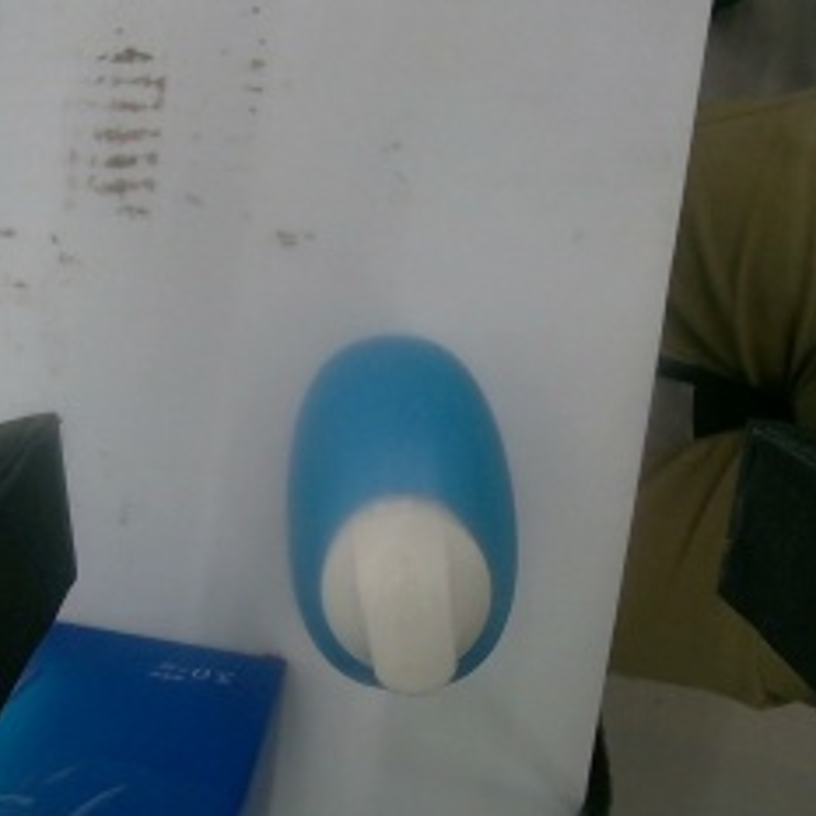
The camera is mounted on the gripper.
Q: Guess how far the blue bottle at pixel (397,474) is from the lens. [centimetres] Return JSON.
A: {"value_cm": 16.7}
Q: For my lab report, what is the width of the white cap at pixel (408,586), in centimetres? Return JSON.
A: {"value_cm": 3.4}
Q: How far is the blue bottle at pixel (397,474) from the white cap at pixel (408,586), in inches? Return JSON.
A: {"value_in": 1.3}
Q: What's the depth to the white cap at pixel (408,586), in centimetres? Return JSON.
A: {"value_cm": 14.0}
